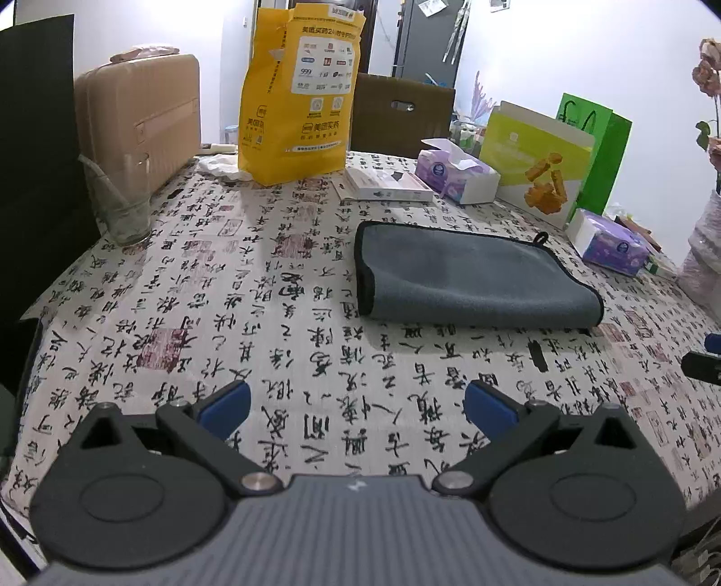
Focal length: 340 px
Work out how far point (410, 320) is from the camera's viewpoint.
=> Around 31.2 centimetres.
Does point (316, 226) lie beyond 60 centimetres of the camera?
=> Nope.
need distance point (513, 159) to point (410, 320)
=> Around 46.1 centimetres.
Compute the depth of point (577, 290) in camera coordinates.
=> Around 35.1 centimetres.
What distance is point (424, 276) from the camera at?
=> Around 35.4 centimetres.
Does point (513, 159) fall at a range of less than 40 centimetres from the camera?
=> Nope.
